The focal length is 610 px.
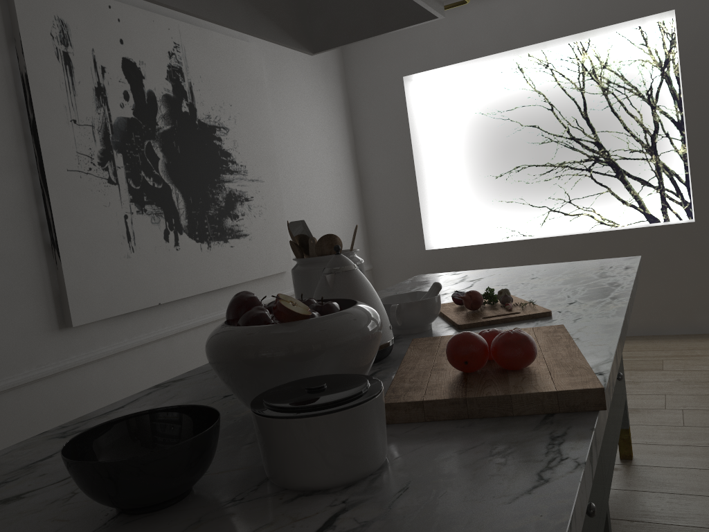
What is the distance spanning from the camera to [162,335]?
2734 millimetres

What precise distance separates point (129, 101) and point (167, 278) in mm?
786

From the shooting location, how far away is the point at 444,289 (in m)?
2.08

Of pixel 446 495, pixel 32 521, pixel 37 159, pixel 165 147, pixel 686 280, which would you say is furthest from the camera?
pixel 686 280

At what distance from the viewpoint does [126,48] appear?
2.66 m

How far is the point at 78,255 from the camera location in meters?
2.35

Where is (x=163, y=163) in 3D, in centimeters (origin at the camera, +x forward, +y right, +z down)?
(279, -87, -47)

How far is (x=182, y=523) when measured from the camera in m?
0.63

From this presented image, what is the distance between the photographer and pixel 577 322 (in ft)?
4.26

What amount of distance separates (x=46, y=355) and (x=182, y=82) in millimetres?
1432

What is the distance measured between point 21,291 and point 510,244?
10.0 feet

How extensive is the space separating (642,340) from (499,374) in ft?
10.9

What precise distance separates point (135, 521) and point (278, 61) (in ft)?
11.5

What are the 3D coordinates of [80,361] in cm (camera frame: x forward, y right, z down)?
(235, -105, 37)

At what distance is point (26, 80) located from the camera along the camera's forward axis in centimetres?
223

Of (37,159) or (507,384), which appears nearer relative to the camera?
(507,384)

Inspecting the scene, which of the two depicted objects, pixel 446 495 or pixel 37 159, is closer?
pixel 446 495

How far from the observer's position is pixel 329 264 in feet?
3.99

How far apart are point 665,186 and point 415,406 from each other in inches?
154

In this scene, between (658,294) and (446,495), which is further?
(658,294)

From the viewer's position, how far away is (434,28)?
168 inches

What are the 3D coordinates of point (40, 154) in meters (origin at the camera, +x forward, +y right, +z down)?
(2.26, -1.15, -0.41)

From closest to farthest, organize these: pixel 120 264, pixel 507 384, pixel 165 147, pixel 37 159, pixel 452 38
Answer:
pixel 507 384, pixel 37 159, pixel 120 264, pixel 165 147, pixel 452 38
